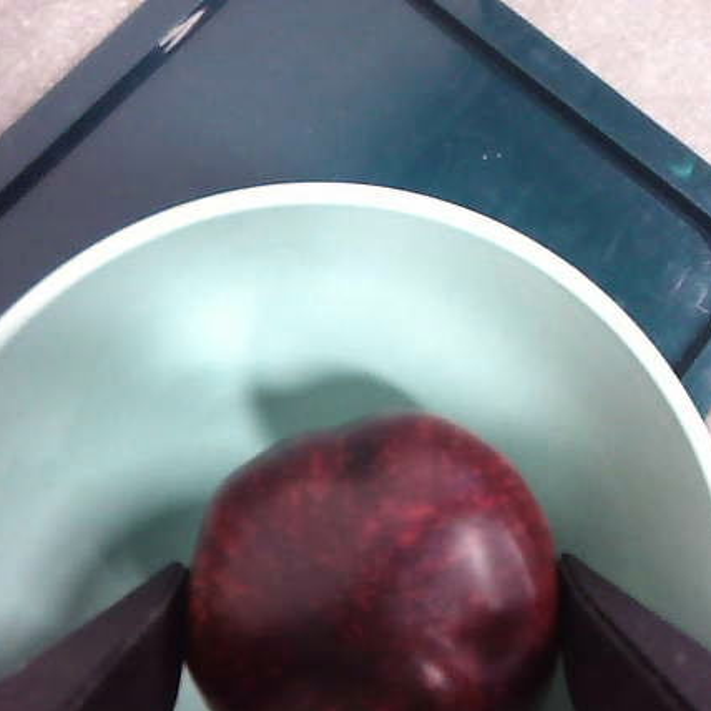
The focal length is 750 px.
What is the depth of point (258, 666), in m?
0.096
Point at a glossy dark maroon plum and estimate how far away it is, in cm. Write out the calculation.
Pixel: (374, 597)
Endpoints: (190, 604), (555, 604)
Span in pixels = 555 - 190 = 365 px
Real span ~ 5.0 cm
Distance = focal length * real span / span in pixels = 750 * 5.0 / 365 = 10.3 cm
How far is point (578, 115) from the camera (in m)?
0.186
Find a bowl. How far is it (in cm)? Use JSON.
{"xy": [241, 319], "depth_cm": 14.5}
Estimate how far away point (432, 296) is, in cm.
13.7
